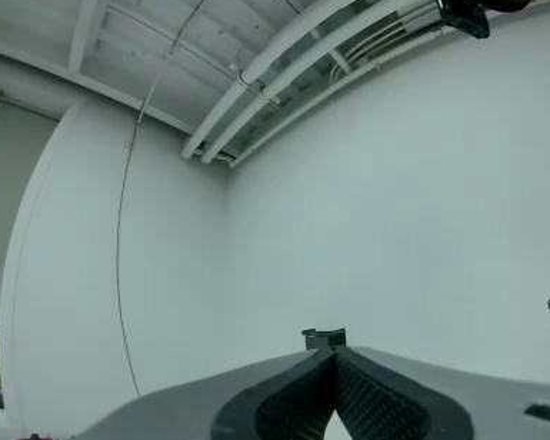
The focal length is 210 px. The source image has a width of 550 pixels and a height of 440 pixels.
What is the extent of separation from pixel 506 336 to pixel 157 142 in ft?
8.49

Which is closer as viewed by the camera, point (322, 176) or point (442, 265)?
point (442, 265)

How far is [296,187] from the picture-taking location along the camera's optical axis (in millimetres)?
1395

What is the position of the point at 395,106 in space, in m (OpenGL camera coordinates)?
(0.615, 0.639, -0.986)

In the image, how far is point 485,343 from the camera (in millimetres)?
416

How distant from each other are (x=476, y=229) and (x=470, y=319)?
0.32 meters

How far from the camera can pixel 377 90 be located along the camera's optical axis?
1114mm

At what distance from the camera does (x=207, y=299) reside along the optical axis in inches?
66.79

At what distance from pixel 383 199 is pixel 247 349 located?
1.27 meters

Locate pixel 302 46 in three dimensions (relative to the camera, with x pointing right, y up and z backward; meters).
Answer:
(0.132, 1.266, -1.358)

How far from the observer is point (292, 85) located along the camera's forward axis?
1.76 meters

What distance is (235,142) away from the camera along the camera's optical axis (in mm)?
2261

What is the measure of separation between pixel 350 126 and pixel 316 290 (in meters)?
0.97

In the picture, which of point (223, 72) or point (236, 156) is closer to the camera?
point (223, 72)

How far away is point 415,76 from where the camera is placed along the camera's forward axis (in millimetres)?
936

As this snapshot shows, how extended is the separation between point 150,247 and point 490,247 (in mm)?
1995

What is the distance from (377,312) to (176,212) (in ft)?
5.54

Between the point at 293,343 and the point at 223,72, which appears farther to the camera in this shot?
the point at 223,72

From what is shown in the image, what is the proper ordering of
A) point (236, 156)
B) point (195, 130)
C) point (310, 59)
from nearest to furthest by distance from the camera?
point (310, 59)
point (195, 130)
point (236, 156)

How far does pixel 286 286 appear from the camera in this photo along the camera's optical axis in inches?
47.53

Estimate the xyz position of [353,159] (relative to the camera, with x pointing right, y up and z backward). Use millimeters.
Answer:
(412, 338, -1098)

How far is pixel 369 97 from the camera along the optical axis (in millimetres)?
1146

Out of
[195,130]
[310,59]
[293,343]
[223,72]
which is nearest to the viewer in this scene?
[293,343]
